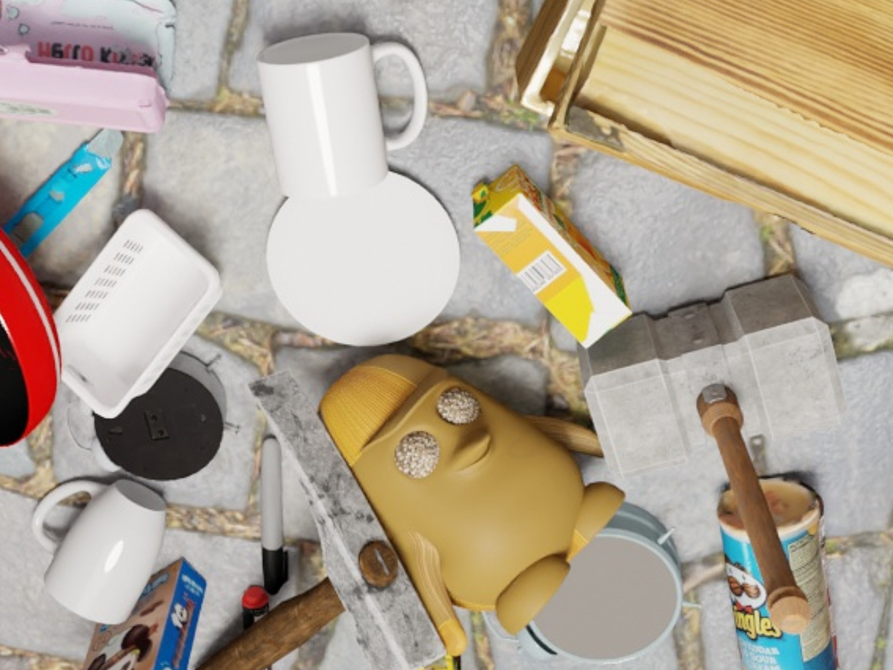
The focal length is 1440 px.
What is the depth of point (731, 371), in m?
0.843
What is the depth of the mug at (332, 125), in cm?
94.5
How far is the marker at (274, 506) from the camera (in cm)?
109.9
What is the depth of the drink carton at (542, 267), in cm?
97.6
